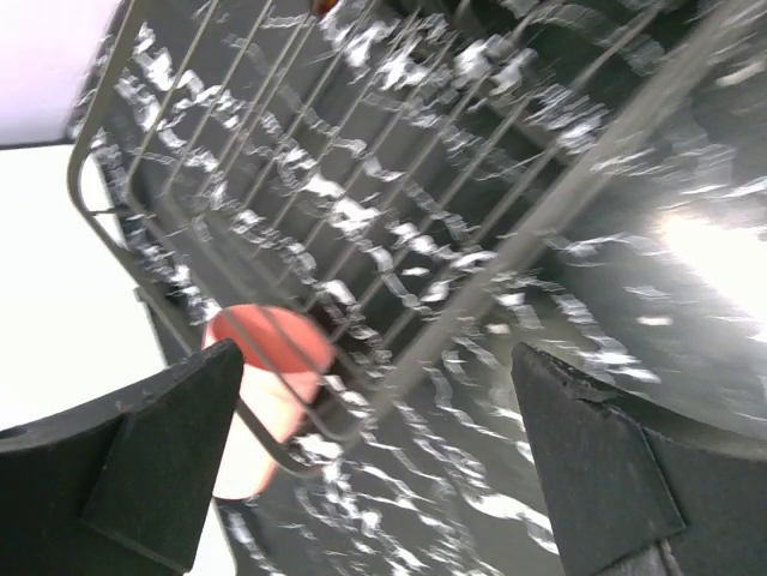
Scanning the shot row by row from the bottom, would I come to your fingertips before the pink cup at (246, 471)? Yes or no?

No.

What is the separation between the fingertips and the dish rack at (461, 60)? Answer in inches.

9.2 in in a straight line.

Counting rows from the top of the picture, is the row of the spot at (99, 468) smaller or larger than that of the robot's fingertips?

The row number is larger for the spot at (99, 468).

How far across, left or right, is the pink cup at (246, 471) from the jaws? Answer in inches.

Roughly 3.7 in left.

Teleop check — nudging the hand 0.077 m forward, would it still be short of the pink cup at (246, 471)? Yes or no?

No

